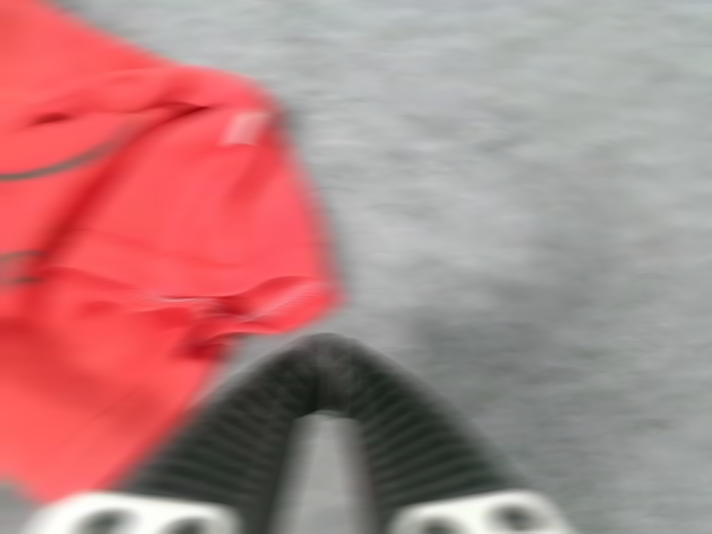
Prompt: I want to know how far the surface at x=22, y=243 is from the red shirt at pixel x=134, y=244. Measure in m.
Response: approx. 0.038 metres

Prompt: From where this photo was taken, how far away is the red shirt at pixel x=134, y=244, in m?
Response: approx. 0.197 metres

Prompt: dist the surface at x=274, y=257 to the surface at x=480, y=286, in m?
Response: approx. 0.088 metres

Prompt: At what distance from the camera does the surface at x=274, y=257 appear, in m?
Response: approx. 0.199 metres

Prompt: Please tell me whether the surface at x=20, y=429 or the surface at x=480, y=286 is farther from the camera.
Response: the surface at x=480, y=286

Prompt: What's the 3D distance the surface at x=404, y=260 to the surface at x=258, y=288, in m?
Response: approx. 0.063 metres

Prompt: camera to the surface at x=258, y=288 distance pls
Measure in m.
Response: approx. 0.204 metres

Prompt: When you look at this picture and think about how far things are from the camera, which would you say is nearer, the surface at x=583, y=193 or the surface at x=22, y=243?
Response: the surface at x=22, y=243

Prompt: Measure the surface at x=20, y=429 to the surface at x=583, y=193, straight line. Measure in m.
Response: approx. 0.248 metres

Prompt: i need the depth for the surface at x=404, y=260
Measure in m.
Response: approx. 0.219 metres

